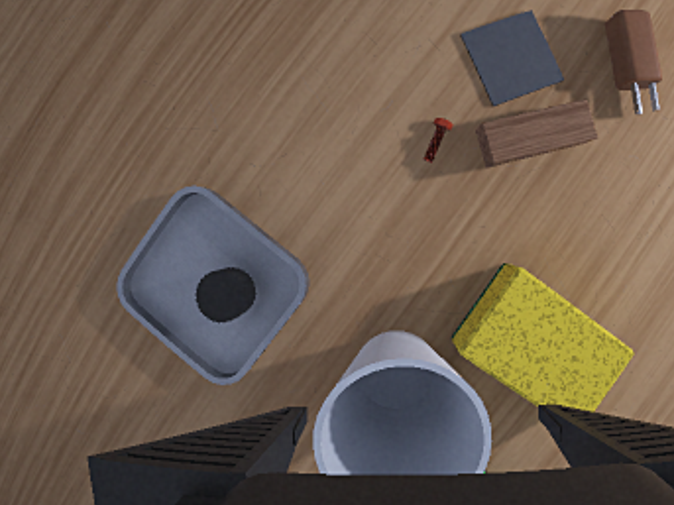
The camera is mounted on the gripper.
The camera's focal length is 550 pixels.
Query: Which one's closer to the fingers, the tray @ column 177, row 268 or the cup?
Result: the cup
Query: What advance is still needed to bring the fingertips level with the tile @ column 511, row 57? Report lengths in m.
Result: about 0.160 metres
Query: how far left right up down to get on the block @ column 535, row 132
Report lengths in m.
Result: right: 0.070 metres; up: 0.110 metres
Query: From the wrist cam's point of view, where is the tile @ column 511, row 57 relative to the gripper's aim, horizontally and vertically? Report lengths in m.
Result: right: 0.063 metres; up: 0.160 metres
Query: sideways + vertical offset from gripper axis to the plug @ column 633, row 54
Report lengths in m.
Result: right: 0.132 metres; up: 0.160 metres
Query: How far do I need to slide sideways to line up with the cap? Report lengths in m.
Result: left: 0.099 metres
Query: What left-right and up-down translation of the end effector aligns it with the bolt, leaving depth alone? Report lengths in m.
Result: right: 0.017 metres; up: 0.109 metres
